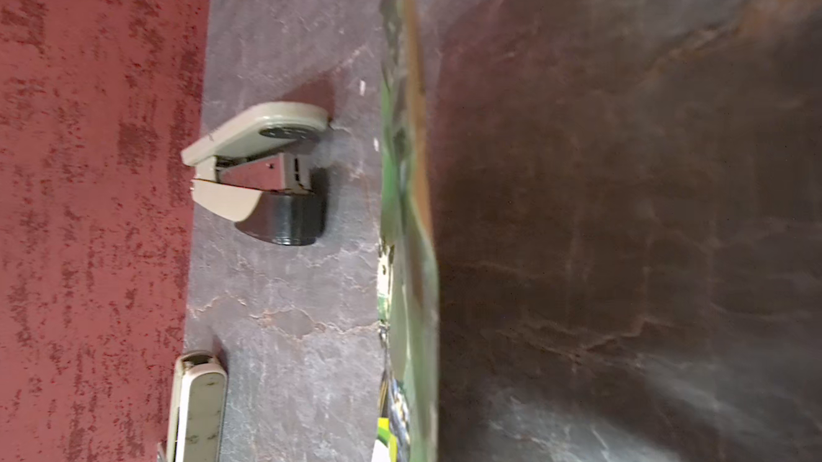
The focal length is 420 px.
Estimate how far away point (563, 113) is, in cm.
12.4
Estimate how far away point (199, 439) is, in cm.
32.5
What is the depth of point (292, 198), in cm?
20.5
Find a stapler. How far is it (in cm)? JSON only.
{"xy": [252, 184], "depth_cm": 23.4}
